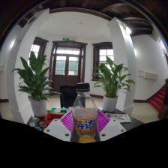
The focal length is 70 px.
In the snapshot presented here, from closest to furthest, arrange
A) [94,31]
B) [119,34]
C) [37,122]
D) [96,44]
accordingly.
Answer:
[37,122] < [119,34] < [94,31] < [96,44]

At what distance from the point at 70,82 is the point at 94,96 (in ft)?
5.528

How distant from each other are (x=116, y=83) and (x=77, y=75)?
3.576m

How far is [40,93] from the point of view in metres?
0.445

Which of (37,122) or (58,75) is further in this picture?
(58,75)

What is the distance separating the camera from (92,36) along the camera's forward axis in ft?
10.057

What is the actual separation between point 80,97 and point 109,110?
2.080 feet

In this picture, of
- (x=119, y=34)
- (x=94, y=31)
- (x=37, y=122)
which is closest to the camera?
(x=37, y=122)

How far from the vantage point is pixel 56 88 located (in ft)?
12.723

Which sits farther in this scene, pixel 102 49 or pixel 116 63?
pixel 102 49

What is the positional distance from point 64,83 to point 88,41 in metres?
3.119

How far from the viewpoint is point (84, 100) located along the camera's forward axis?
4.39 inches

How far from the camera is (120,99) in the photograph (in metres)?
1.254

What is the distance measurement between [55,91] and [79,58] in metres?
2.565

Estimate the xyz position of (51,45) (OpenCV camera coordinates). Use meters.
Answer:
(-2.071, -2.398, 3.189)

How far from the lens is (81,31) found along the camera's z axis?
259.9 cm

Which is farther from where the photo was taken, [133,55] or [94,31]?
[94,31]

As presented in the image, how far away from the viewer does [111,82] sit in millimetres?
646

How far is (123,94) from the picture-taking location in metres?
1.198

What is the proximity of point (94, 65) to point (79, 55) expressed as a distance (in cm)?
116.1

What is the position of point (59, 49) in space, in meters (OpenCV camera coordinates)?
(-1.624, -2.211, 3.663)

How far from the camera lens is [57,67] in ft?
12.451

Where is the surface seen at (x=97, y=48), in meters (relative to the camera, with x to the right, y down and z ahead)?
(0.803, -2.228, 3.664)
